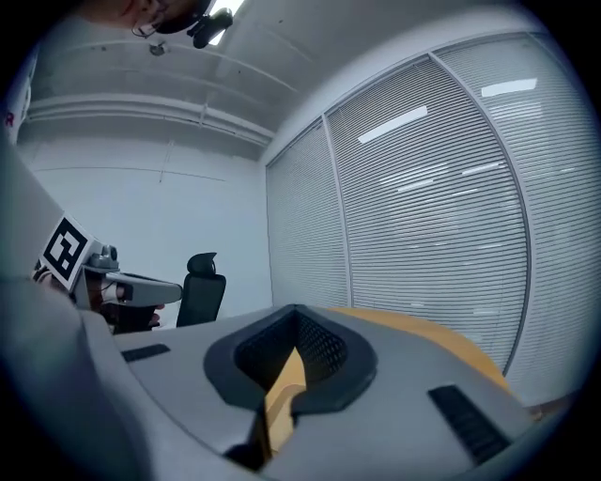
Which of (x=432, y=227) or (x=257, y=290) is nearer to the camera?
(x=432, y=227)

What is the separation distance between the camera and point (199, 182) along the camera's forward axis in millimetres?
1558

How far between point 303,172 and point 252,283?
1464 millimetres

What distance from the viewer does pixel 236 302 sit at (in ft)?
5.146

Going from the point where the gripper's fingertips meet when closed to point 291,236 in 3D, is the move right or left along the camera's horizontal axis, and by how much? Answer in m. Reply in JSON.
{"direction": "left", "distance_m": 0.093}

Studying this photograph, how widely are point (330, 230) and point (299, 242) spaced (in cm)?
39.4

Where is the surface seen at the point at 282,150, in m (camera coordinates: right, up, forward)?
(-0.239, 1.107, 1.631)

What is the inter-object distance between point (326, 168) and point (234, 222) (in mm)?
1320

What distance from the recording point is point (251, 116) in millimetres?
1908

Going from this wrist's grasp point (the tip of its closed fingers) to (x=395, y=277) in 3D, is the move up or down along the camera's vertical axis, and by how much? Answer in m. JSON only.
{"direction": "down", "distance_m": 0.183}

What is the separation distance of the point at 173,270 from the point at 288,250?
1.336 m

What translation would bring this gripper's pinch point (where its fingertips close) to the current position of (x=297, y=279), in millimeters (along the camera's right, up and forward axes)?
(-32, -371, 1306)

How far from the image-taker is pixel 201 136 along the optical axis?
1.614 m

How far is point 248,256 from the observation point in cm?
178.2

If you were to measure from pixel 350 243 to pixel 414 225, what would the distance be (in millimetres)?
428

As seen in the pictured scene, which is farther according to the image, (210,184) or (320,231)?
(210,184)

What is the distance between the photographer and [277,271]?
1689mm

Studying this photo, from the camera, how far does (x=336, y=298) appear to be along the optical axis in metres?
1.049

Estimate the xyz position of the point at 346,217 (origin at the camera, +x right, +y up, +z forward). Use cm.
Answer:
(33.3, 14.8, 99.7)

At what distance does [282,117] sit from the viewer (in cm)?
166.9

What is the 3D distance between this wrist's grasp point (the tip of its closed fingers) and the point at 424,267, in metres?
0.856

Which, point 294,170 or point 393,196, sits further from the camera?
point 294,170

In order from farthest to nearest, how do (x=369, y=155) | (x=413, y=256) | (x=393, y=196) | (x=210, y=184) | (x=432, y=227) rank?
(x=210, y=184)
(x=369, y=155)
(x=393, y=196)
(x=413, y=256)
(x=432, y=227)

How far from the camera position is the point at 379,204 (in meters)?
0.817

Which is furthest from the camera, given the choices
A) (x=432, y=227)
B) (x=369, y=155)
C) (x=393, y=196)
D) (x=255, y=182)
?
(x=255, y=182)

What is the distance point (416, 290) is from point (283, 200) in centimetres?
149.9

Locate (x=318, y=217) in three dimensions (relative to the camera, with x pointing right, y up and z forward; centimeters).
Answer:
(15.3, 17.7, 121.0)
